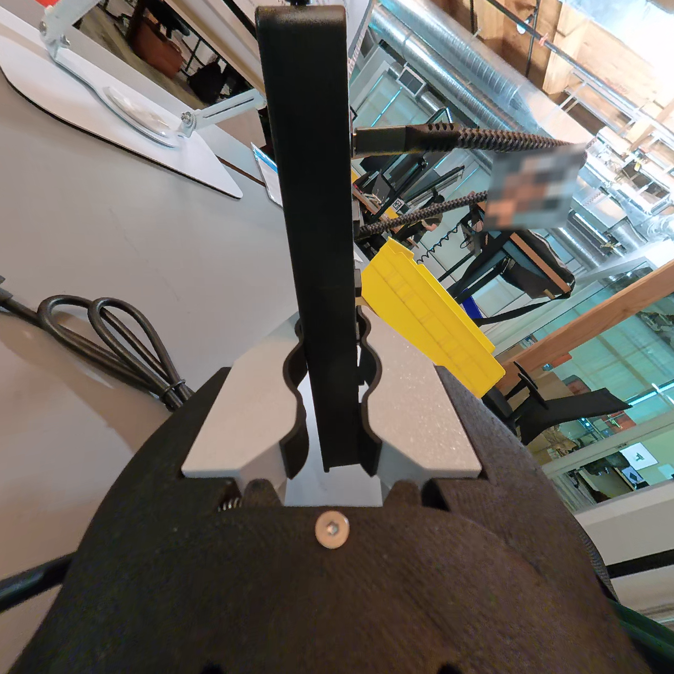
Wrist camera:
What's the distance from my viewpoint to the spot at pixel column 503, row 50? 4.25 m
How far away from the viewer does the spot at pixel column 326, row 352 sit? 0.11 m
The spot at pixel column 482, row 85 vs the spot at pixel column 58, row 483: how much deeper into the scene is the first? 4.02 m
